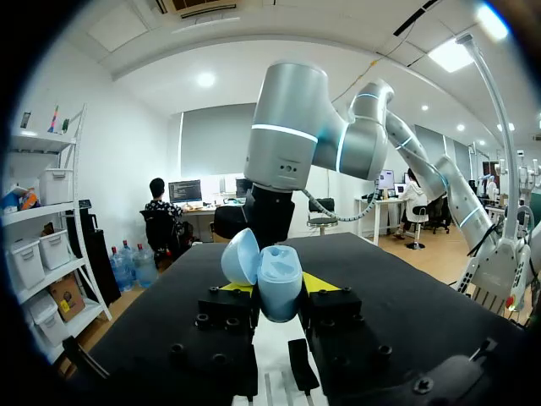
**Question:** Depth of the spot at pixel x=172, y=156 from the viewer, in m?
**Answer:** The camera depth at the spot at pixel x=172, y=156 is 2.71 m.

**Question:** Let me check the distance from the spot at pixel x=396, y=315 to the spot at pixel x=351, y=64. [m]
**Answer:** The segment joining the spot at pixel x=396, y=315 and the spot at pixel x=351, y=64 has a length of 2.52 m.

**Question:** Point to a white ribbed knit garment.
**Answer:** The camera can't see the white ribbed knit garment from here.

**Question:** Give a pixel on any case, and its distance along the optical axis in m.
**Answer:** x=280, y=287, 0.09 m

